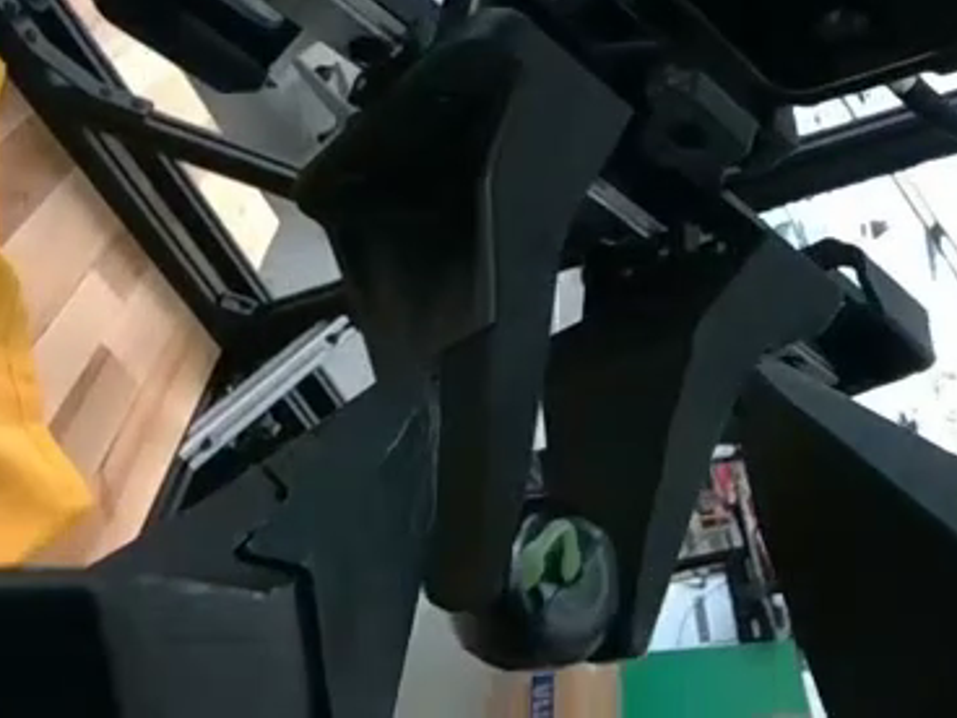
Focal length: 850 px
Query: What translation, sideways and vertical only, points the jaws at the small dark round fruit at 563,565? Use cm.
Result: 0.5 to the left / 3.0 down
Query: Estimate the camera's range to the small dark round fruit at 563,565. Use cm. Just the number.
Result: 12.4
